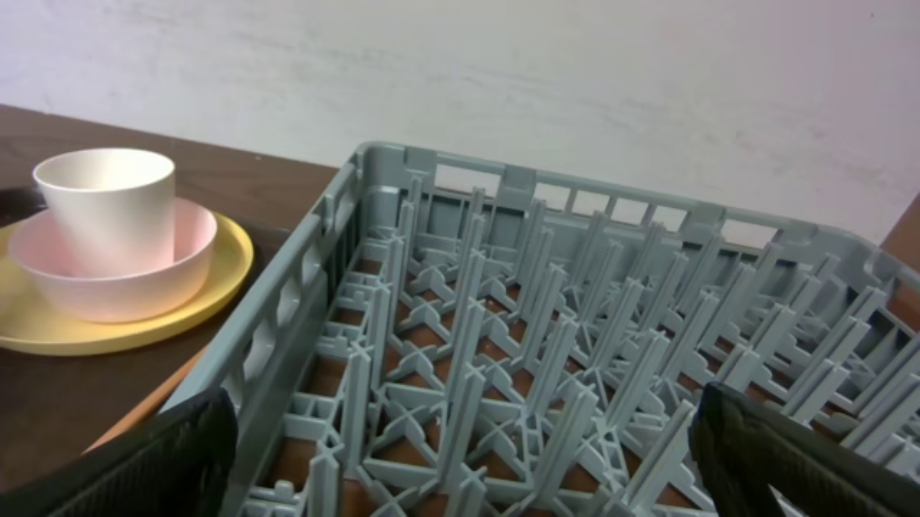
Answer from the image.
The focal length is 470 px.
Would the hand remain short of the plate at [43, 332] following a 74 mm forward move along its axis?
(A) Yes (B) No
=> (A) Yes
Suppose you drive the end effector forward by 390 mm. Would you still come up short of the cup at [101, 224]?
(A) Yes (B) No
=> (B) No
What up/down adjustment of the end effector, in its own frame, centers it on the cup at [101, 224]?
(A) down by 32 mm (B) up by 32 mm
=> (A) down by 32 mm
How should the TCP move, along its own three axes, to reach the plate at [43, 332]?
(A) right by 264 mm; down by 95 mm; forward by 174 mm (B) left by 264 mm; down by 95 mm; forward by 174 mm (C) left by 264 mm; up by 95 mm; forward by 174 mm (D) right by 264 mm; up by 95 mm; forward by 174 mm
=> (B) left by 264 mm; down by 95 mm; forward by 174 mm
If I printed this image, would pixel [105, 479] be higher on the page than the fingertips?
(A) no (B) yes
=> (A) no
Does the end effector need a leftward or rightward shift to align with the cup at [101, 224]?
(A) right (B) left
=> (B) left
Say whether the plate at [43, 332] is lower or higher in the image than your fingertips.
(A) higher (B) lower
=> (A) higher
